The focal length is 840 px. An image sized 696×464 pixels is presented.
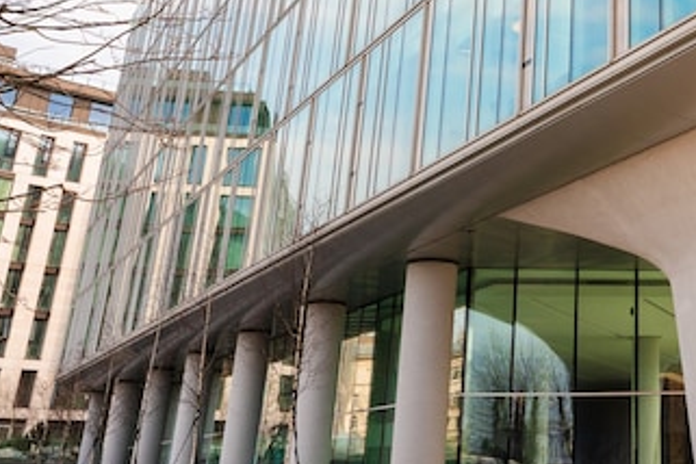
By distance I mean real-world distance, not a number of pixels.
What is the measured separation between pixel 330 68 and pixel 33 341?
2083 inches

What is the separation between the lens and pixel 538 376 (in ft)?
63.1

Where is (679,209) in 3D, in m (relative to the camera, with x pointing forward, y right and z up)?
(12.55, 5.13, 0.34)

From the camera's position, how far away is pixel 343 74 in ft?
67.4

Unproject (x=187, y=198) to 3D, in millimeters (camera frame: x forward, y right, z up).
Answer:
(29694, -5397, 1196)

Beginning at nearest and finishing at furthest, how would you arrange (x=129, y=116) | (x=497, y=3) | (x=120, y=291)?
(x=129, y=116)
(x=497, y=3)
(x=120, y=291)

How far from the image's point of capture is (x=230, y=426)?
2675 centimetres

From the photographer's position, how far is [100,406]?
46.9 meters

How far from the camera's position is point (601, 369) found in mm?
18696

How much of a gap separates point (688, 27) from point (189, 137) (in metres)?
22.7

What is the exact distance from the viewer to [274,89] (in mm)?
24753

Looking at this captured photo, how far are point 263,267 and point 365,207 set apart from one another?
211 inches

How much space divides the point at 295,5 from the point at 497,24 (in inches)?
435

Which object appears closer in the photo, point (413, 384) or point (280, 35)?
point (413, 384)

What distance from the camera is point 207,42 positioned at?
30.0 meters

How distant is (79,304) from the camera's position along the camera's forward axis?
45286 mm

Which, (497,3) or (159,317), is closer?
(497,3)

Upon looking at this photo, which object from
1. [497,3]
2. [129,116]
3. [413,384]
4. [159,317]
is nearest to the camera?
[129,116]

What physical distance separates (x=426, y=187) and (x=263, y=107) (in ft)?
35.4

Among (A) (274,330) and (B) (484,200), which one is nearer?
(B) (484,200)

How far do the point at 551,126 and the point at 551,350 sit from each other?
8023mm

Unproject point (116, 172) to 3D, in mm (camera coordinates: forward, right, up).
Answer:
(43024, -11246, 3010)

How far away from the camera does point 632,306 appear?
19076mm
